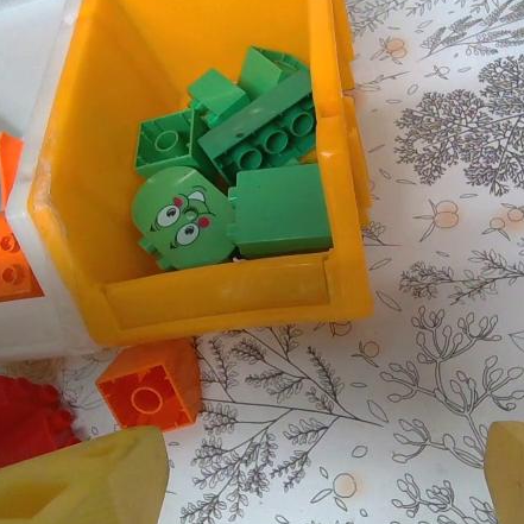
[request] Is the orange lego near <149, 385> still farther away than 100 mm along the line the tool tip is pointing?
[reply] no
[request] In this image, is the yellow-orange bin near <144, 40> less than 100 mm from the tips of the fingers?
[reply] no
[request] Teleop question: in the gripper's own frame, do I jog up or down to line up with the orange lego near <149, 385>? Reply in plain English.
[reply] Move the gripper down.
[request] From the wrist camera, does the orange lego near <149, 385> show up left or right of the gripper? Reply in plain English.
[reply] I'd say left.
